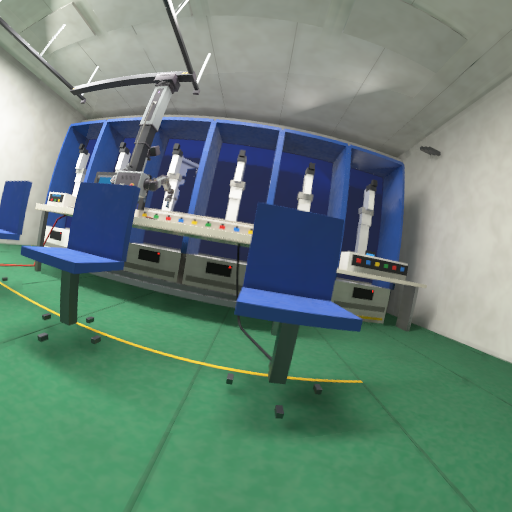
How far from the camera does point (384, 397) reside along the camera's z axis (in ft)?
3.375

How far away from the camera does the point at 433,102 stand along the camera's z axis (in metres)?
2.481

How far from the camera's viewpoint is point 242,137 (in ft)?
11.792

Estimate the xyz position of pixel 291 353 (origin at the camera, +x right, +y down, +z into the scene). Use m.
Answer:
(0.159, 0.436, 0.978)

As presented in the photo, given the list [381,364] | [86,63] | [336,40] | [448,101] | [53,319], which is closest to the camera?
[53,319]

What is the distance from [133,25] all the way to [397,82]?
160.86 inches

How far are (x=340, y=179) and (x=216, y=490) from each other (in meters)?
3.751

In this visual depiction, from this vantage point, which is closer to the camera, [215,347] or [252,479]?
[252,479]

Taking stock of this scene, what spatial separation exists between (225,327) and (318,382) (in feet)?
3.413

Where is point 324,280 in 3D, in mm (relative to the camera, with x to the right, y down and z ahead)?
(363, 130, 1202)

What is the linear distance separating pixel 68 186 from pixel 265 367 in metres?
5.136

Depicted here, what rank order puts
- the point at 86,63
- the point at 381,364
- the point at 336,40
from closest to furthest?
the point at 381,364
the point at 336,40
the point at 86,63

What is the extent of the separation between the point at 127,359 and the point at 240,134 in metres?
3.571

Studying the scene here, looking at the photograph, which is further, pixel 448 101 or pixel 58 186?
pixel 58 186

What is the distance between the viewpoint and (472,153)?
224.6 centimetres

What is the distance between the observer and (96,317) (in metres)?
1.451

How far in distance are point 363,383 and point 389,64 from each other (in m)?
3.850

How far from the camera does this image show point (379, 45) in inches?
72.15

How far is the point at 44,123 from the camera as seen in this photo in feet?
10.570

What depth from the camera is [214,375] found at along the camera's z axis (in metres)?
1.130

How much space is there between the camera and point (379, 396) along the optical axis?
1.044 meters

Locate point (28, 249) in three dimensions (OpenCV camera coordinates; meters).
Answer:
(-1.167, -0.033, 0.797)

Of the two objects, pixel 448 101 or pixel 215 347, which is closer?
pixel 215 347
